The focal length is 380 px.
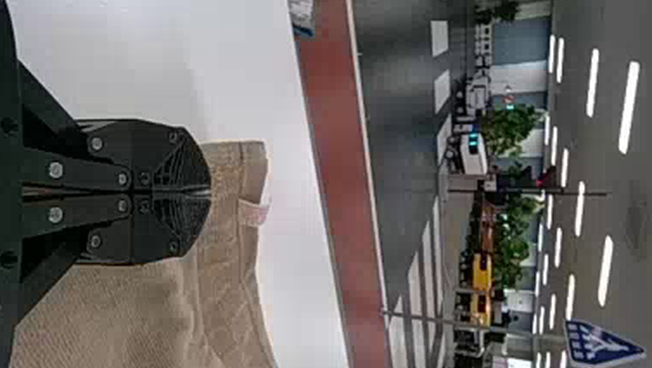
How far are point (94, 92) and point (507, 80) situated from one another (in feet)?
53.285

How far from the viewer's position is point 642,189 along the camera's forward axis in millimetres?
4644

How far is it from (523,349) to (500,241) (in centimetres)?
363.0

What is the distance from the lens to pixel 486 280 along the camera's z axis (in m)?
8.755

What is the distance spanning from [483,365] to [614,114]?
21.490 ft

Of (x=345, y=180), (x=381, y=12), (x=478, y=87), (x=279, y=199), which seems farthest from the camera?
(x=478, y=87)

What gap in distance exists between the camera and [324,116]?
2.427 metres

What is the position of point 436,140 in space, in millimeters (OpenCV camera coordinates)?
(1999, -778, 6720)

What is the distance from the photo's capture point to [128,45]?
0.829ft

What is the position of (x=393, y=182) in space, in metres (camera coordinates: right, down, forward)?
(0.723, -0.017, 3.996)

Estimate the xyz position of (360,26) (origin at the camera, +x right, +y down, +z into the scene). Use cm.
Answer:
(28.1, -126.8, 303.2)

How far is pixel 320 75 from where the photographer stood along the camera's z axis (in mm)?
2370

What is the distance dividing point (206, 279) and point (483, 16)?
51.910 feet

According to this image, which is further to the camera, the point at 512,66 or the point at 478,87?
the point at 512,66

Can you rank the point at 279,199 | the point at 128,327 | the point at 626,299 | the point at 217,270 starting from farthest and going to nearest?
the point at 626,299, the point at 279,199, the point at 217,270, the point at 128,327

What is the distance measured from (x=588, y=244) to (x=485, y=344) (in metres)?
3.787

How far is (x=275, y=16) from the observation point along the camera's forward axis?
40.4cm

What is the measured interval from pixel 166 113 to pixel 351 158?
263.0 cm

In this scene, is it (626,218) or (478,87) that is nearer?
(626,218)

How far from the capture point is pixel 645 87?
464.6 cm

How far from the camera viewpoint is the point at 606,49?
20.975 ft

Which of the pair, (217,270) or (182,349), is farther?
(217,270)

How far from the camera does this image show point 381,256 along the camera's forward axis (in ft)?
11.835
